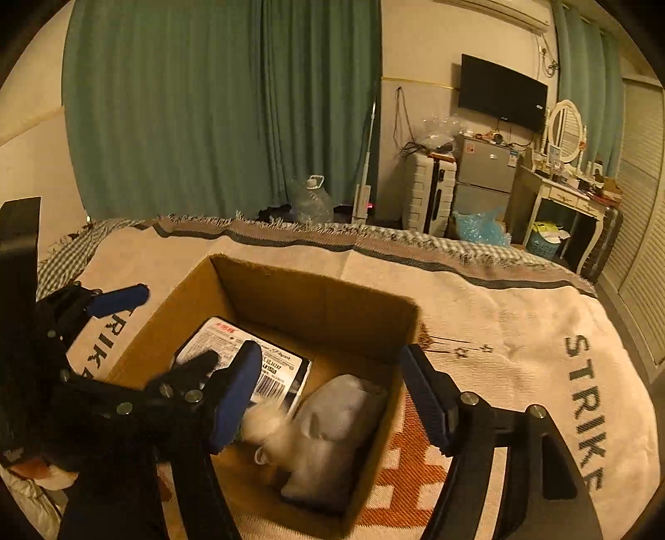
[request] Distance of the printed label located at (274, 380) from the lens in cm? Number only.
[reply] 20.4
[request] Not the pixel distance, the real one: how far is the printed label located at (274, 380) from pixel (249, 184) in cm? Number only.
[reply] 182.8
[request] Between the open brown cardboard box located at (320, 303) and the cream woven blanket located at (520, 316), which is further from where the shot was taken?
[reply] cream woven blanket
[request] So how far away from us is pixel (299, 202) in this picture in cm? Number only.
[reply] 156.8
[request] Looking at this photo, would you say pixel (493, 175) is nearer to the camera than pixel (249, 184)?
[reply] yep
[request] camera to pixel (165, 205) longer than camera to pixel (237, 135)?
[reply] nope
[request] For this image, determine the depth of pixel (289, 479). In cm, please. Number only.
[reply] 16.5
